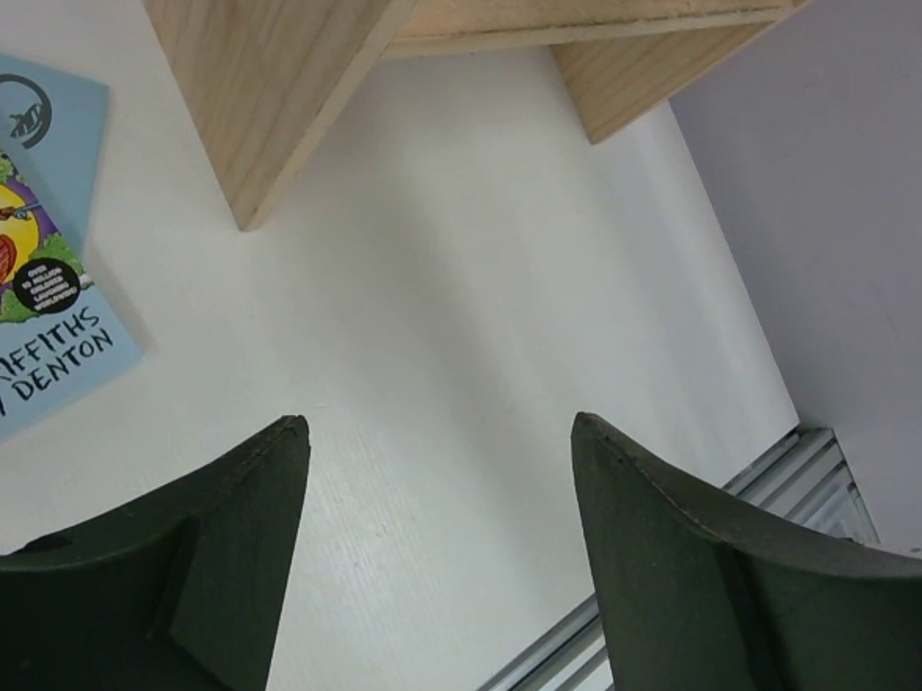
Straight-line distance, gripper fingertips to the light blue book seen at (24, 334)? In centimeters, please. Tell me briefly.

Close to 28.9 cm.

